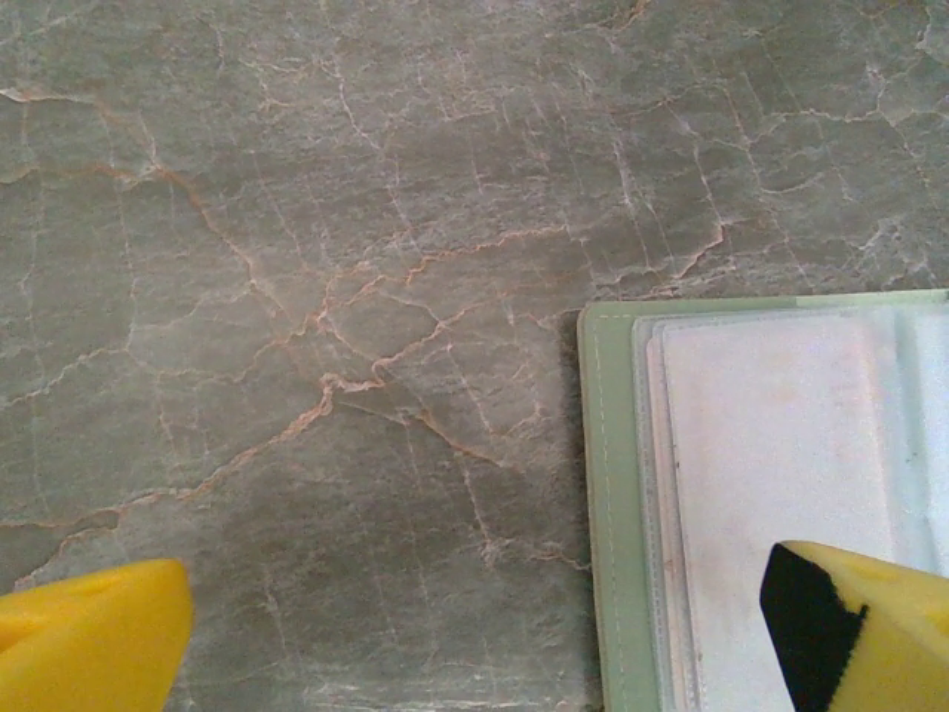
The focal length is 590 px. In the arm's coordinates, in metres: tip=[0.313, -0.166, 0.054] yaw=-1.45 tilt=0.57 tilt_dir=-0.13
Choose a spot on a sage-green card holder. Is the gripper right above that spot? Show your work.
Sage-green card holder: at (627, 582)
Going straight down, the gripper lands at: (447, 525)
Error right in the image ≈ 0.044 m
Error up in the image ≈ -0.014 m
Image right, in the arm's axes = (cos(yaw), sin(yaw)) = (cos(-1.45), sin(-1.45)) = (0.121, -0.993)
Image up, in the arm's axes = (-sin(yaw), cos(yaw)) = (0.993, 0.121)
Move = error right · image right + error up · image up = 0.044 · (0.121, -0.993) + (-0.014) · (0.993, 0.121) = (-0.009, -0.045) m
Goal = tip + move = (0.313, -0.166) + (-0.009, -0.045) = (0.304, -0.211) m
Length of the move = √((-0.009)² + (-0.045)²) = 0.046 m
Lined up (within 0.02 m)? 0.046 ≥ 0.02, so no
